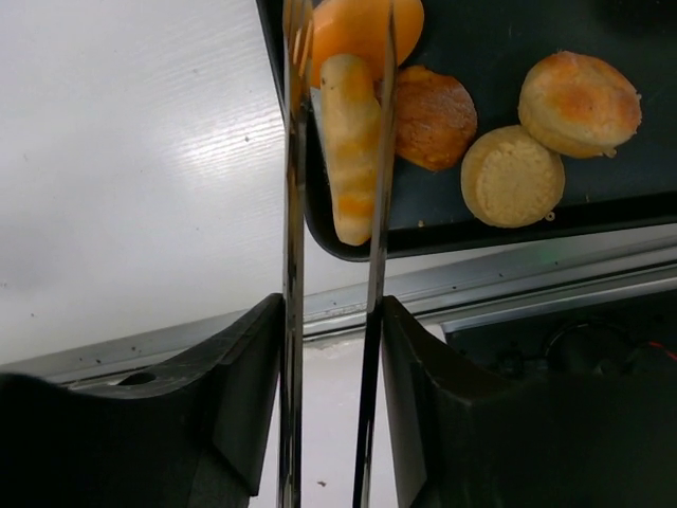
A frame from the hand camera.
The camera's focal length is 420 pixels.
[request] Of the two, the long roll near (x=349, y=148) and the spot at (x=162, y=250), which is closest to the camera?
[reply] The long roll near (x=349, y=148), it seems.
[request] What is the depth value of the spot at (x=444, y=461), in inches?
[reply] About 2.4 inches from the camera.
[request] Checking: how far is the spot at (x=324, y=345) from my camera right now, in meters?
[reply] Close to 0.363 meters.
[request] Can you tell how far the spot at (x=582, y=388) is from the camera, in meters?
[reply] It's about 0.033 meters away.
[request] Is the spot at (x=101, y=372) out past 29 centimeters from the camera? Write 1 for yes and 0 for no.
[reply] 1
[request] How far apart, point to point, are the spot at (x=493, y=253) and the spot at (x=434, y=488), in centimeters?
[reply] Roughly 26.8 centimeters in a straight line.
